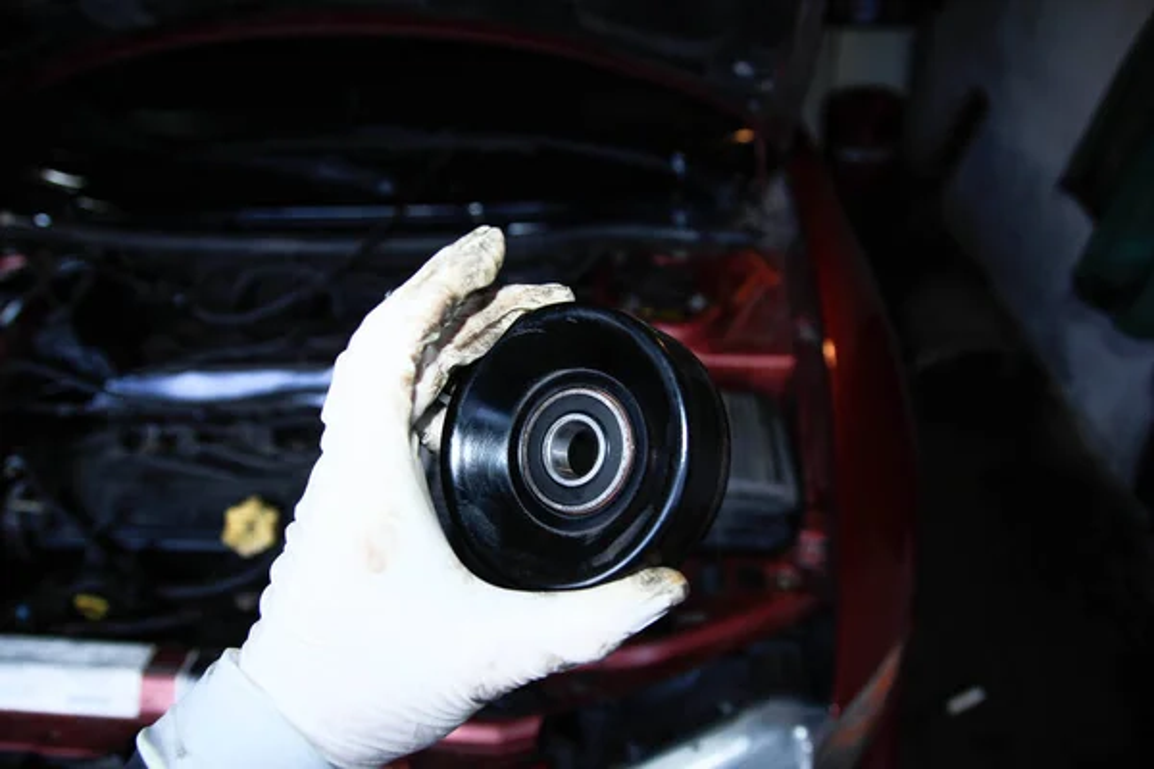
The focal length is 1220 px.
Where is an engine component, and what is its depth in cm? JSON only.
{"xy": [579, 450], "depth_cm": 33.6}
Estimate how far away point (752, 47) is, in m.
0.489
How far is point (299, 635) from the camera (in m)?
0.354
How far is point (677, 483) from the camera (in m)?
0.313
